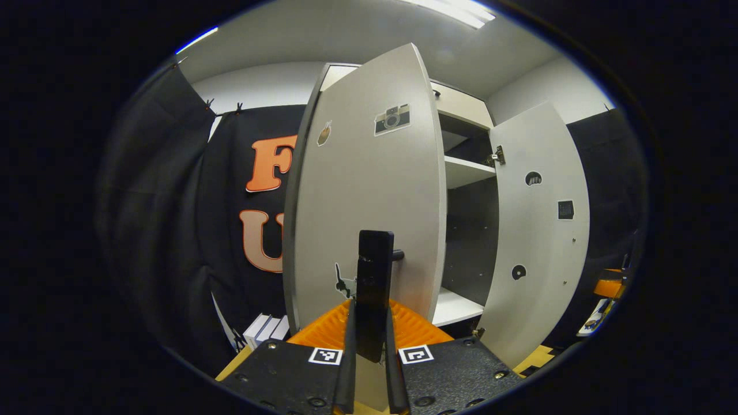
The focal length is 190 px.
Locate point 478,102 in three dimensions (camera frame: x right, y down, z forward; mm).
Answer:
(343, -377, 392)

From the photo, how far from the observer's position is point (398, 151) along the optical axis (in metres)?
0.163

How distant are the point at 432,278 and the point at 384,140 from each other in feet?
0.501

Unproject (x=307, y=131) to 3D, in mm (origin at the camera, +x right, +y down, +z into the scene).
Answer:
(-106, -161, 291)

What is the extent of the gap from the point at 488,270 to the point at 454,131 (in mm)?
457

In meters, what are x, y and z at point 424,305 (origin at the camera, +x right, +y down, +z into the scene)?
(0.048, 0.090, 0.130)

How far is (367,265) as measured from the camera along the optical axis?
12.6 cm

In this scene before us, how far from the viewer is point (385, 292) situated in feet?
0.376

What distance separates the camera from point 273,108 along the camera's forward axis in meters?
0.795

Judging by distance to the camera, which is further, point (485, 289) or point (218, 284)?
point (218, 284)

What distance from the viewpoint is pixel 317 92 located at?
11.74 inches

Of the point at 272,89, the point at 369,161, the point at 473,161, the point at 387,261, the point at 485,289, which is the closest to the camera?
the point at 387,261

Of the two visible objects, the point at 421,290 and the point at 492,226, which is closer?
the point at 421,290

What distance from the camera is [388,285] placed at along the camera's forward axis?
0.116 metres

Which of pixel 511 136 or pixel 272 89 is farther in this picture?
pixel 272 89

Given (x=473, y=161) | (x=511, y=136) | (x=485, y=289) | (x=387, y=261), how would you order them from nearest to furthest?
1. (x=387, y=261)
2. (x=511, y=136)
3. (x=485, y=289)
4. (x=473, y=161)

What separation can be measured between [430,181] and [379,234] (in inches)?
2.48

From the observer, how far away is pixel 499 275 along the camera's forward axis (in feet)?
1.139

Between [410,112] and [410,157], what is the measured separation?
5.8 centimetres

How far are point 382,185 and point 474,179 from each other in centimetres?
43.2

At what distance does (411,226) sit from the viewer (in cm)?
14.7

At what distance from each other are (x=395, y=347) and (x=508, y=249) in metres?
0.421

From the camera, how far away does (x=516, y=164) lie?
31.8 cm
